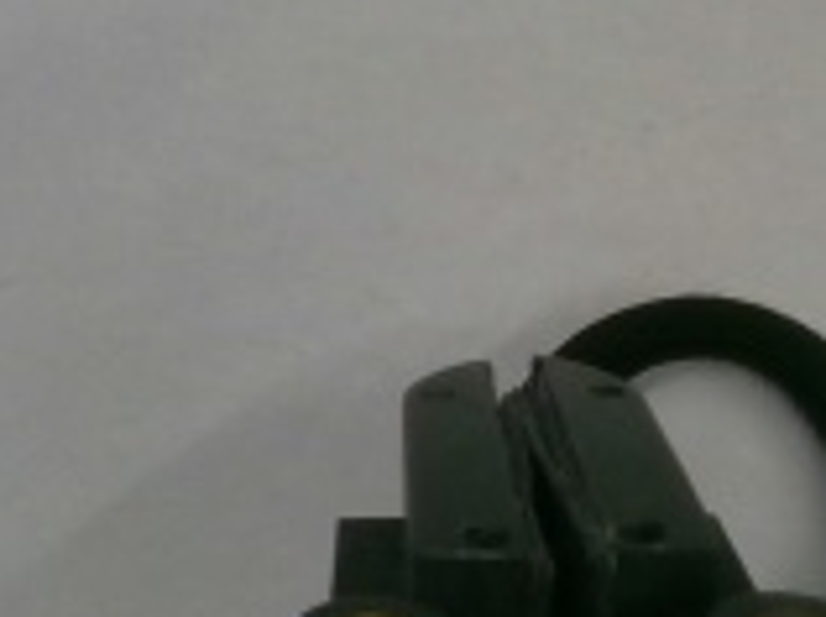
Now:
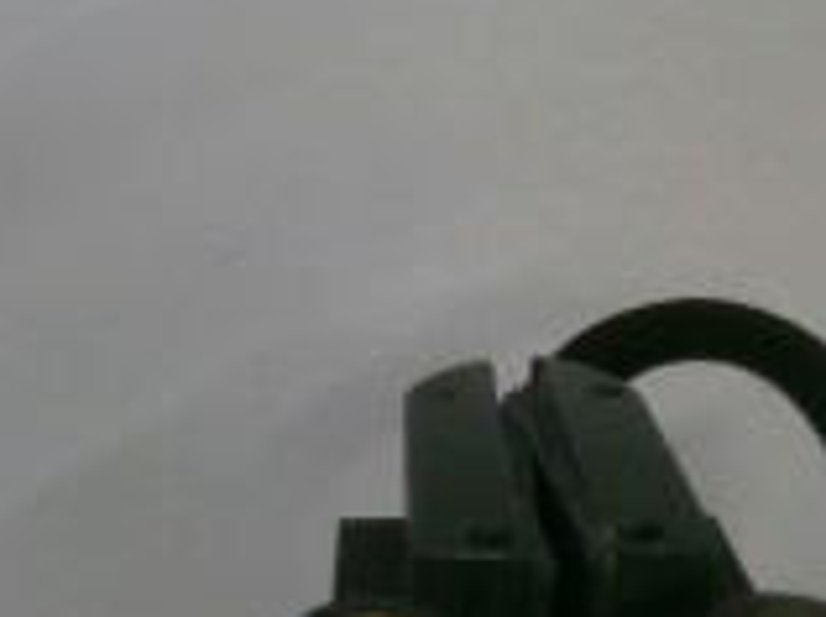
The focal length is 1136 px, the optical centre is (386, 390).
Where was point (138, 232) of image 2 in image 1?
out of view
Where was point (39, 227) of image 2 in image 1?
out of view
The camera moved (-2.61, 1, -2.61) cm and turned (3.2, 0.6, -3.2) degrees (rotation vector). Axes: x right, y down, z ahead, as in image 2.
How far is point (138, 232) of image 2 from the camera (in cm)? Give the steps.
Match in image 1: out of view, so can't triangulate
Estimated depth ≈ 15.7 cm
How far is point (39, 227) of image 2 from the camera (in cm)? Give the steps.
Match in image 1: out of view, so can't triangulate
Estimated depth ≈ 15.5 cm
